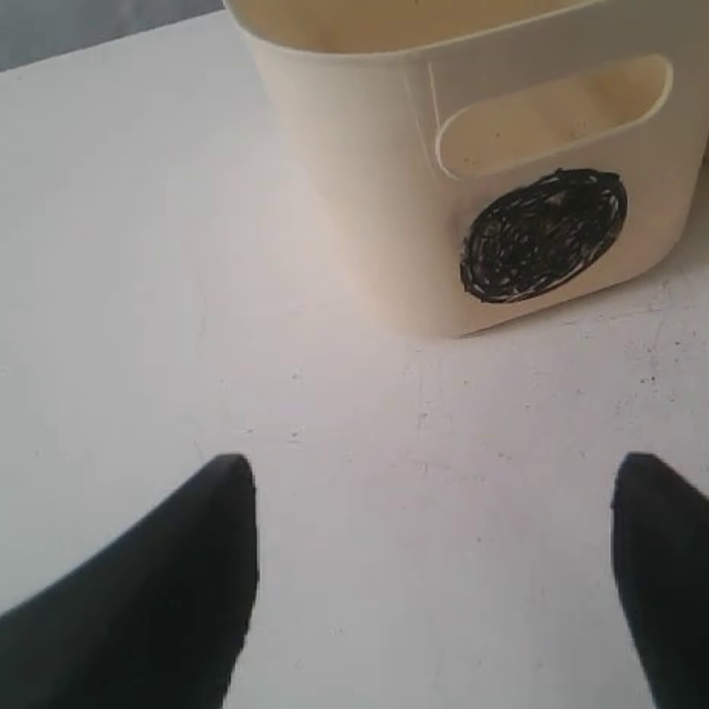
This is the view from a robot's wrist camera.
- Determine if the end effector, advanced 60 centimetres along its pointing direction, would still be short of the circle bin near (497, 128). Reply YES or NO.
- NO.
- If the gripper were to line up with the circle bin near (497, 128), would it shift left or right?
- Right.
